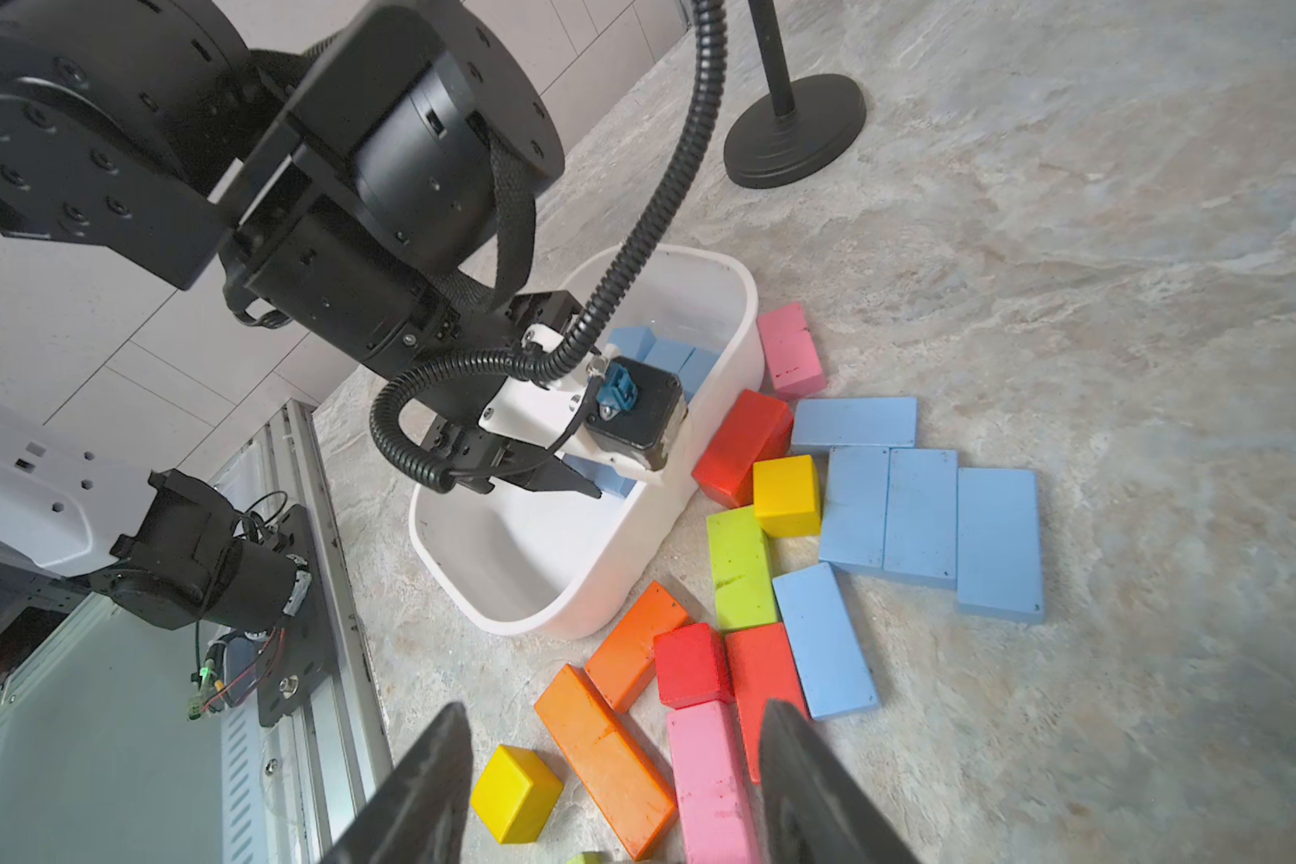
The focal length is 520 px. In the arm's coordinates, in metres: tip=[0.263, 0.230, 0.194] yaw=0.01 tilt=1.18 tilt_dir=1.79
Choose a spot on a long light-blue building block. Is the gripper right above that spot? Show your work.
Long light-blue building block: at (923, 471)
Going straight down, the gripper lands at: (811, 811)
Error right in the picture ≈ 0.085 m
Error up in the picture ≈ 0.126 m
Picture right, in the arm's axes = (cos(yaw), sin(yaw)) = (cos(0.01), sin(0.01)) = (1.000, 0.010)
Picture up, in the arm's axes = (-sin(yaw), cos(yaw)) = (-0.010, 1.000)
Move = error right × picture right + error up × picture up = 0.085 × (1.000, 0.010) + 0.126 × (-0.010, 1.000) = (0.084, 0.127) m
Target = tip + move = (0.263, 0.230) + (0.084, 0.127) = (0.347, 0.357) m
Length of the move = √(0.084² + 0.127²) = 0.152 m
Lined up (within 0.02 m)? 0.152 ≥ 0.02, so no
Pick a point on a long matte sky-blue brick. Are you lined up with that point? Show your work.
Long matte sky-blue brick: at (1000, 559)
Going straight down, the gripper lands at: (811, 811)
Error right in the picture ≈ 0.101 m
Error up in the picture ≈ 0.080 m
Picture right, in the arm's axes = (cos(yaw), sin(yaw)) = (cos(0.01), sin(0.01)) = (1.000, 0.010)
Picture up, in the arm's axes = (-sin(yaw), cos(yaw)) = (-0.010, 1.000)
Move = error right × picture right + error up × picture up = 0.101 × (1.000, 0.010) + 0.080 × (-0.010, 1.000) = (0.100, 0.081) m
Target = tip + move = (0.263, 0.230) + (0.100, 0.081) = (0.363, 0.311) m
Length of the move = √(0.100² + 0.081²) = 0.129 m
Lined up (within 0.02 m)? 0.129 ≥ 0.02, so no
